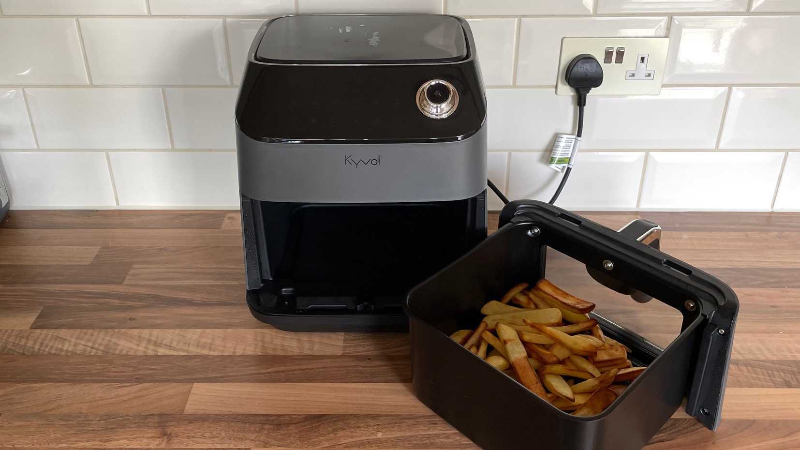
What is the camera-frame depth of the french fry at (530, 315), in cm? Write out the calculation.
Opposite edges: (484, 320), (561, 316)
True span across the view ≈ 8.0 cm
Span in pixels = √((561 - 484)² + (320 - 316)²) = 77 px
Focal length ≈ 640 px
Depth = focal length · true span / span in pixels = 640 · 8.0 / 77 = 66.5 cm
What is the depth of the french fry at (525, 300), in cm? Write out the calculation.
Opposite edges: (511, 301), (533, 301)
True span across the view ≈ 2.5 cm
Span in pixels = 533 - 511 = 22 px
Depth = focal length · true span / span in pixels = 640 · 2.5 / 22 = 72.7 cm
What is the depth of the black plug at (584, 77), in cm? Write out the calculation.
Opposite edges: (582, 54), (582, 107)
True span across the view ≈ 7.4 cm
Span in pixels = 107 - 54 = 53 px
Depth = focal length · true span / span in pixels = 640 · 7.4 / 53 = 89.4 cm
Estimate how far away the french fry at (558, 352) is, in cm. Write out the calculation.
Opposite edges: (552, 345), (567, 357)
True span across the view ≈ 1.9 cm
Span in pixels = √((567 - 552)² + (357 - 345)²) = 19 px
Depth = focal length · true span / span in pixels = 640 · 1.9 / 19 = 64.0 cm
